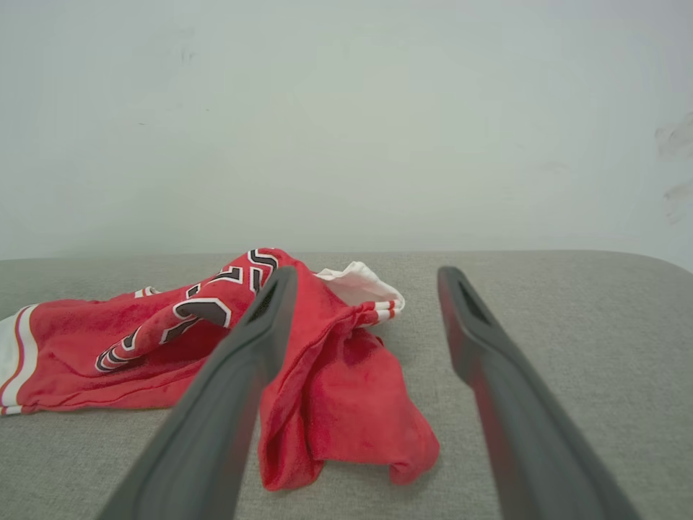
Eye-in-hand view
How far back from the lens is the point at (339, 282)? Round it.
23 cm.
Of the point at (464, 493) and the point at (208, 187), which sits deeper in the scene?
The point at (208, 187).
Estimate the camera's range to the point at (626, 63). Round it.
46 cm.
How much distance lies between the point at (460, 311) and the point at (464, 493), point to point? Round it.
16 cm.
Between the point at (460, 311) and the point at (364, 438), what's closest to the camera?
The point at (460, 311).
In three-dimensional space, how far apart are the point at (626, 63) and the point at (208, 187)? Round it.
66 cm.
